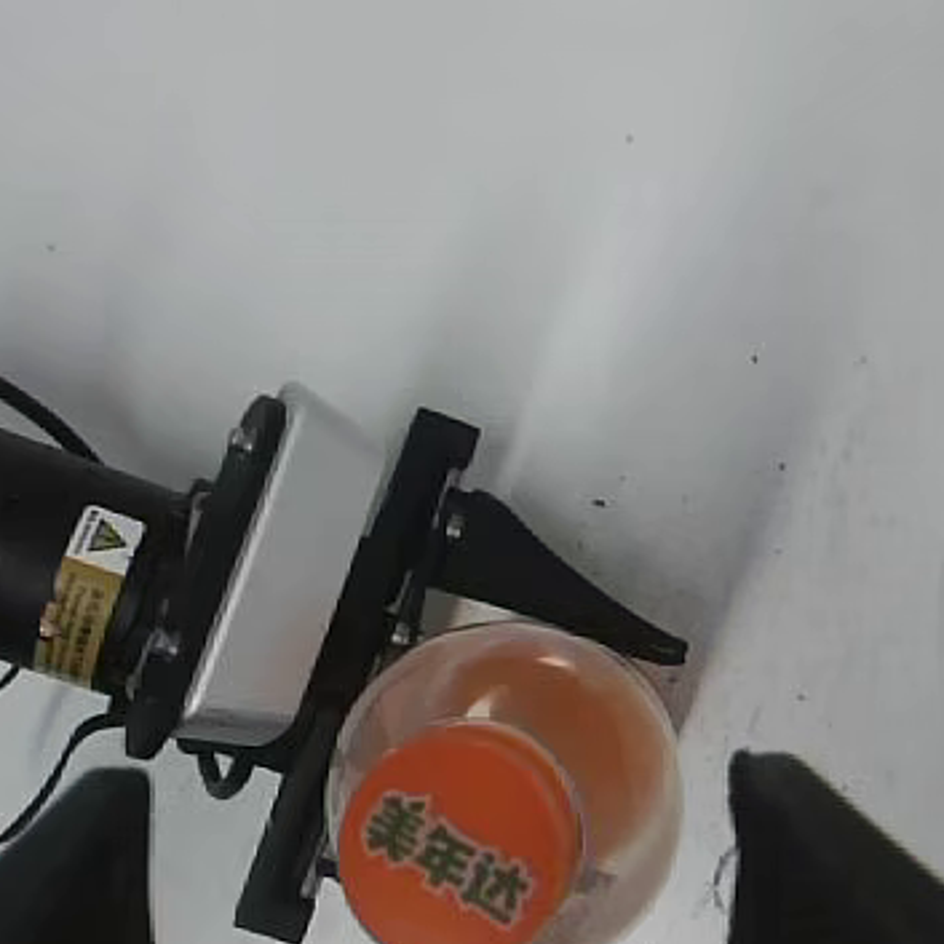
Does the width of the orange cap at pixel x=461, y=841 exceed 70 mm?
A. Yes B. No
B
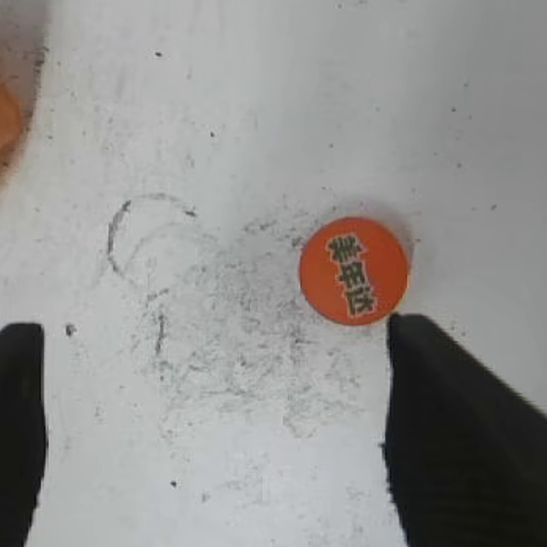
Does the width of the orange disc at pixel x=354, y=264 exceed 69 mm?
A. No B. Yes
A
